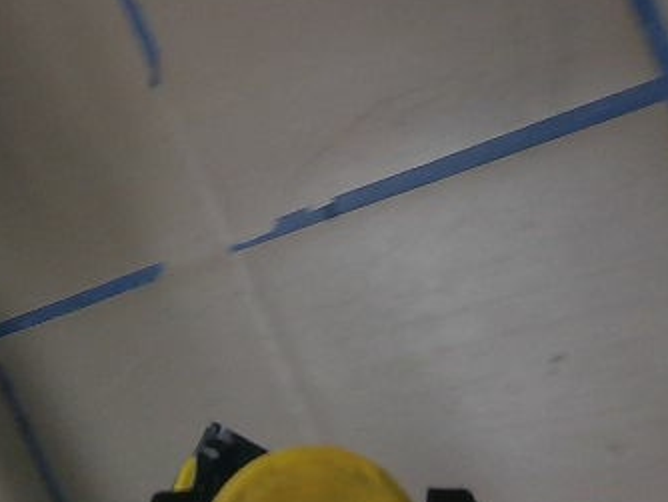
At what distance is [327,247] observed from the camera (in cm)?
49.1

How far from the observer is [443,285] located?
472 millimetres

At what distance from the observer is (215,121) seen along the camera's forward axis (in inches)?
19.30

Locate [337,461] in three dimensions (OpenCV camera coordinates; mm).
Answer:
(0, 35, 159)

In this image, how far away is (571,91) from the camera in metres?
0.41

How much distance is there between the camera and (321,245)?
492 millimetres

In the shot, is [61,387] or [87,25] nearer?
[87,25]

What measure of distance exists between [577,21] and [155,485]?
38.9 centimetres

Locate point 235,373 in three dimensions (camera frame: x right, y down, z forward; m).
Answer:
(-0.058, 0.072, 0.544)

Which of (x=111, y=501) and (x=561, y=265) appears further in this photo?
(x=111, y=501)

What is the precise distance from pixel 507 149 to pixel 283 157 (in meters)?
0.12

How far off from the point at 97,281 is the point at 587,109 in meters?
0.31

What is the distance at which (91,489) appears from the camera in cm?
62.8

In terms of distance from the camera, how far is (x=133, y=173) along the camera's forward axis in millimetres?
524

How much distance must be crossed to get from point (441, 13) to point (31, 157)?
27.0cm

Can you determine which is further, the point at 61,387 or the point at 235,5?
the point at 61,387

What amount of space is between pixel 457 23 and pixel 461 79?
0.084 ft

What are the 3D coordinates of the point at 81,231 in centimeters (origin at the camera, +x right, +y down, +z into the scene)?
(-15.4, -1.2, 55.4)

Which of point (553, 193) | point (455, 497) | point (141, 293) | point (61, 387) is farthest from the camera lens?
point (61, 387)

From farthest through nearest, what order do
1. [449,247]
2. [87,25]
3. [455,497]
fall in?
[87,25]
[449,247]
[455,497]

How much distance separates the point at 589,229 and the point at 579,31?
9.0cm

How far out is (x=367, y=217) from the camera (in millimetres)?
476

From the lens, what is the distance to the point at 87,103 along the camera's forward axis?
0.52m
